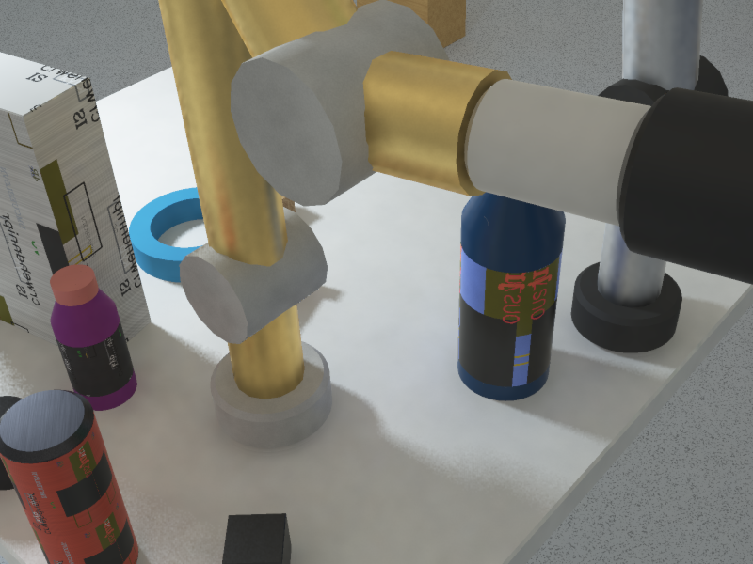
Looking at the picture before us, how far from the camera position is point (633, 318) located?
0.705 metres

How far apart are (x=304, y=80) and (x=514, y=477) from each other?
370 mm

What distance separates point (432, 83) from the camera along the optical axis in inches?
14.06

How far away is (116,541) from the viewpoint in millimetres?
561

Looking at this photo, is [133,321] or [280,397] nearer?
[280,397]

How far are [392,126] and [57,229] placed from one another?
36.9 cm

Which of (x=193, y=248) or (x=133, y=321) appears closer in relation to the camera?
(x=133, y=321)

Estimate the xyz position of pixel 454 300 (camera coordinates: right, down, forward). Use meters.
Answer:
(0.065, 0.015, 0.782)

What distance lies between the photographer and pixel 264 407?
648 mm

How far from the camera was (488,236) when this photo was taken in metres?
0.607

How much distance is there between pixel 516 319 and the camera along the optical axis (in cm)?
64.1

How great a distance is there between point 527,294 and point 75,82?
334 mm

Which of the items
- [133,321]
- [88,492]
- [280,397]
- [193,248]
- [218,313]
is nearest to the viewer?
[88,492]

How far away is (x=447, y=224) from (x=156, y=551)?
0.404 metres

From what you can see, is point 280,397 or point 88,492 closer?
point 88,492

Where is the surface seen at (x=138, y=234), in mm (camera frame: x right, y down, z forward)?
(-210, -42, 830)

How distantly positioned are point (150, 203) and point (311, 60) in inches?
21.09

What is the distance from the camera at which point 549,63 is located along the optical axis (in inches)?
97.09

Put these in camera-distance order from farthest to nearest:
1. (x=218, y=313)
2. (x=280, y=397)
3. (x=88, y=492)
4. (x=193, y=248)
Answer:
(x=193, y=248)
(x=280, y=397)
(x=218, y=313)
(x=88, y=492)

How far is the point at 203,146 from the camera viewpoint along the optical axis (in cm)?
53.1

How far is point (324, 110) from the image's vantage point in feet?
1.170

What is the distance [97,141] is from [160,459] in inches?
8.96

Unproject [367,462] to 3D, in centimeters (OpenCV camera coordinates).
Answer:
(-0.6, 12.5, 65.2)
